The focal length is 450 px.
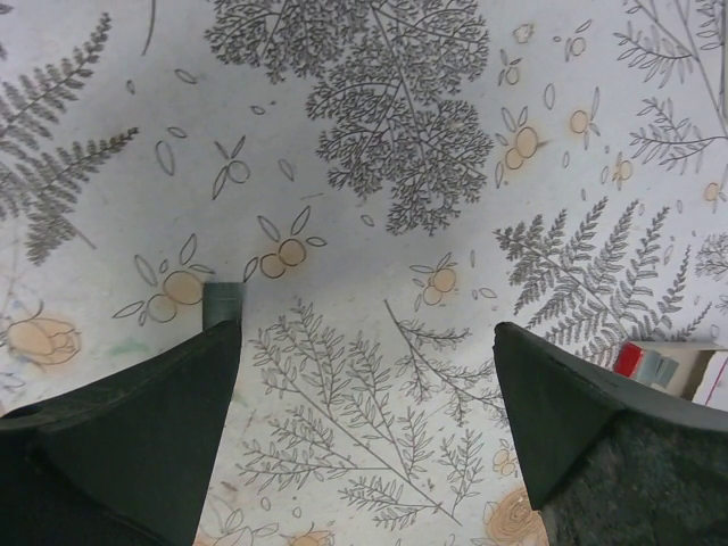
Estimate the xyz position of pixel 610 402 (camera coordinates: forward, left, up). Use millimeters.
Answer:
(80, -44, -23)

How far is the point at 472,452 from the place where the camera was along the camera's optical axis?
0.698 ft

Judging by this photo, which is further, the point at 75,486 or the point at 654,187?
the point at 654,187

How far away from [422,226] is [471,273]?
0.100 feet

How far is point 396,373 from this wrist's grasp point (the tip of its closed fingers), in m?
0.041

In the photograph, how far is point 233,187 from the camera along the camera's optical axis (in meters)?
0.139

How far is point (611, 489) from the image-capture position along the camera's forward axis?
77 mm

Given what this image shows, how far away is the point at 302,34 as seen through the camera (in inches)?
5.15

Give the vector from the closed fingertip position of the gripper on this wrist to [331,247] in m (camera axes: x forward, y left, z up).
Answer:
(0.006, 0.012, 0.029)

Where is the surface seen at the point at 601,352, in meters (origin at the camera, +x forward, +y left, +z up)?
(0.218, -0.115, -0.036)

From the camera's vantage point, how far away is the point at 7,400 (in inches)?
5.47

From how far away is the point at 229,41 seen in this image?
0.412 ft

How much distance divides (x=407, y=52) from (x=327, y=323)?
96 millimetres

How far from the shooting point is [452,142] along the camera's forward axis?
0.515ft

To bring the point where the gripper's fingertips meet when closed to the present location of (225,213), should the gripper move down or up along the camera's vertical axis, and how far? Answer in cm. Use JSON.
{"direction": "up", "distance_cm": 3.9}

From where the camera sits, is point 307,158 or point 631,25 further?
point 631,25

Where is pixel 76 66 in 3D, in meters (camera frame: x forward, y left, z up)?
(0.117, 0.077, 0.056)

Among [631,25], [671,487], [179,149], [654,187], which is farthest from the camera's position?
[654,187]

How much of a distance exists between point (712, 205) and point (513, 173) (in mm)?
115

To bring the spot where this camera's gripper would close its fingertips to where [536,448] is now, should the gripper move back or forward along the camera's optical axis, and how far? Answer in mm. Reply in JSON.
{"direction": "back", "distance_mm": 37}

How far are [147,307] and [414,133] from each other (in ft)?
0.346

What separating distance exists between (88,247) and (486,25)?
145 millimetres

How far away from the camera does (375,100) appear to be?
14.4 centimetres

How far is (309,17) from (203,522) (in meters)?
0.188

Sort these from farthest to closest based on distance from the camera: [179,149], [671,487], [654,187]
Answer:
[654,187] > [179,149] > [671,487]

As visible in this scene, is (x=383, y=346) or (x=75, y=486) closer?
(x=75, y=486)

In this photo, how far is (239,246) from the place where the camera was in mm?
146
